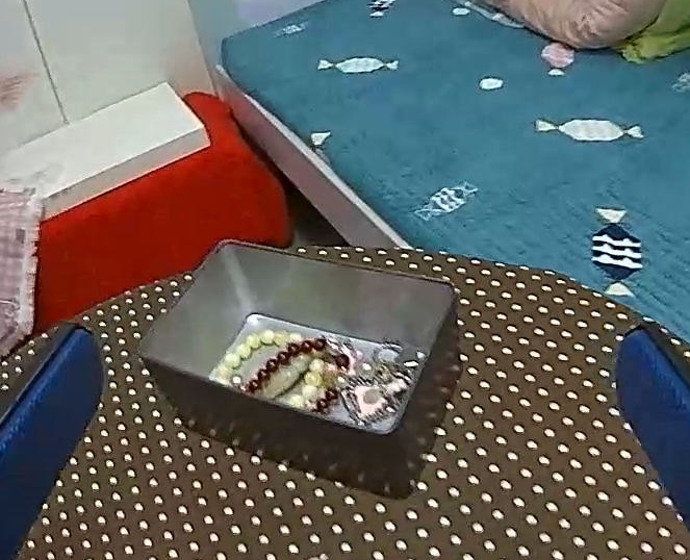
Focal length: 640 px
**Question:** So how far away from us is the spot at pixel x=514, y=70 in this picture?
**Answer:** roughly 115.5 centimeters

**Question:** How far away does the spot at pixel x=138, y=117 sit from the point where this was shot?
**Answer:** roughly 136.2 centimeters

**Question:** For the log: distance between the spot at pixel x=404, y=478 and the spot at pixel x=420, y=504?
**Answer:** roughly 2.2 centimeters

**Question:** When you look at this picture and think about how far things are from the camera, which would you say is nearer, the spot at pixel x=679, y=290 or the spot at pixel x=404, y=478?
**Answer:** the spot at pixel x=404, y=478

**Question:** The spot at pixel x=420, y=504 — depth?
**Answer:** roughly 31.1 centimeters

